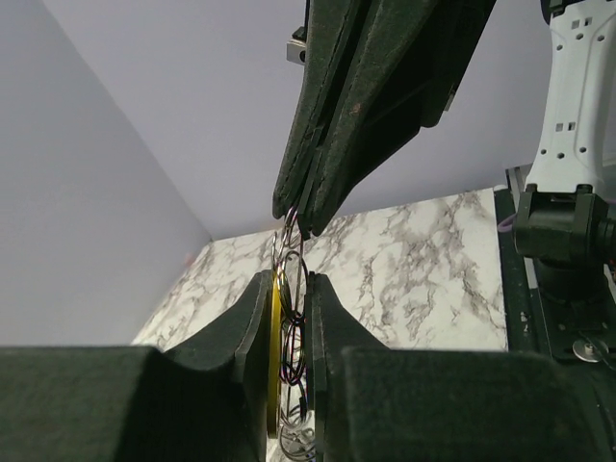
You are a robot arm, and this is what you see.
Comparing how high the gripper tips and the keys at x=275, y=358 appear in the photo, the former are higher.
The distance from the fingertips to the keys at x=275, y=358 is 4.4 cm.
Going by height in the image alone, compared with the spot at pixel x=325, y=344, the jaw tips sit higher.
